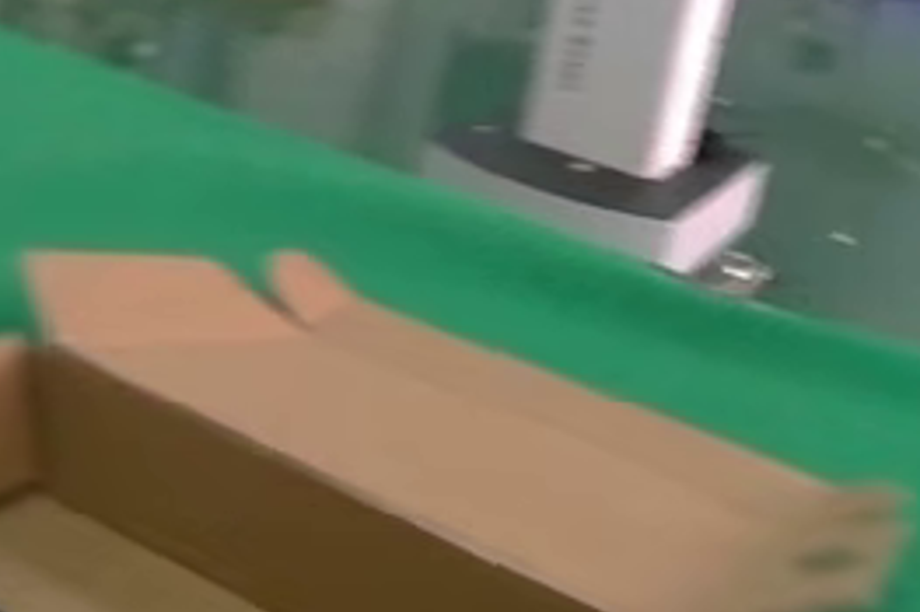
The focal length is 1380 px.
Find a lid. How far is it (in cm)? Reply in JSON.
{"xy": [578, 487], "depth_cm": 50.9}
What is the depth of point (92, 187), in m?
0.737
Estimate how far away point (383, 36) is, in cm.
441.8
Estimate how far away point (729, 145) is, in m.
2.927
